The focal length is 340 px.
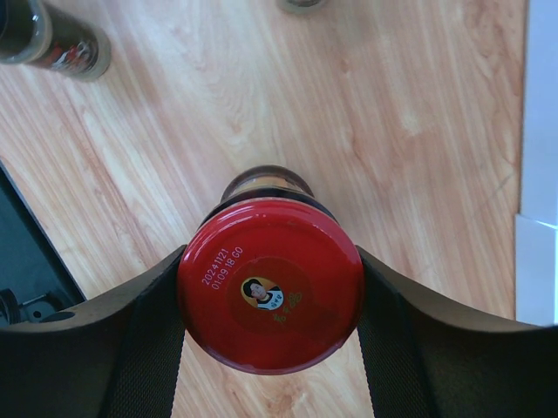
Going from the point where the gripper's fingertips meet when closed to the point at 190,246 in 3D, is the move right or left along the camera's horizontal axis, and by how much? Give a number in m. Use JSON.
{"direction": "left", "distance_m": 0.027}

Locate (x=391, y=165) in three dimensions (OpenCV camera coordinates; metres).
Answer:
(0.090, -0.033, 0.261)

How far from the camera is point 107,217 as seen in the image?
0.861 feet

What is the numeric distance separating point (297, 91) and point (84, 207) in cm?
18.6

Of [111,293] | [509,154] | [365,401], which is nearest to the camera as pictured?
[111,293]

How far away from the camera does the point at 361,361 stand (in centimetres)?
30.5

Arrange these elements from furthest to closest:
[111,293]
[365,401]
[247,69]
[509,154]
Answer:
[365,401], [509,154], [247,69], [111,293]

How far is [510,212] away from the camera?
10.81 inches

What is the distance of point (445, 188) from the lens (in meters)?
0.268

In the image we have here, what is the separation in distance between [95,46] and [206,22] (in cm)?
7.4

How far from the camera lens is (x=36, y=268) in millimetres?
267

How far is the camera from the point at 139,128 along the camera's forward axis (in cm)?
24.7

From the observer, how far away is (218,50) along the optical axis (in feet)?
0.774

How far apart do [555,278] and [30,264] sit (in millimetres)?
399

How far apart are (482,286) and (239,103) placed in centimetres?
25.6

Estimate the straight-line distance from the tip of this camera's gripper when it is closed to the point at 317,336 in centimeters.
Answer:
4.4

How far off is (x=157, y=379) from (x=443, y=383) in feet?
0.241

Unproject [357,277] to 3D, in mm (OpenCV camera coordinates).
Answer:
(28, 24, 114)

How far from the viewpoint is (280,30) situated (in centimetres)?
23.4

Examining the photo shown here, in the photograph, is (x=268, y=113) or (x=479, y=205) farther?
(x=479, y=205)

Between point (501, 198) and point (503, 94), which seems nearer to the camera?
point (503, 94)

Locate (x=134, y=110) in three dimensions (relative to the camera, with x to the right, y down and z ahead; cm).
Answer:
(-10.2, -7.1, 24.3)

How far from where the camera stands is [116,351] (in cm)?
7.1

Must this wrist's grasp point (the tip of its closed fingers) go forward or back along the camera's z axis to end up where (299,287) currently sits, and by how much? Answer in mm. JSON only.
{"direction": "back", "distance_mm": 37}

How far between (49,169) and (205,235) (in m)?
0.206

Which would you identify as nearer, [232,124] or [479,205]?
[232,124]

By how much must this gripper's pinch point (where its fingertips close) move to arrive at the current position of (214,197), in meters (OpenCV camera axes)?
(-0.046, -0.028, 0.113)
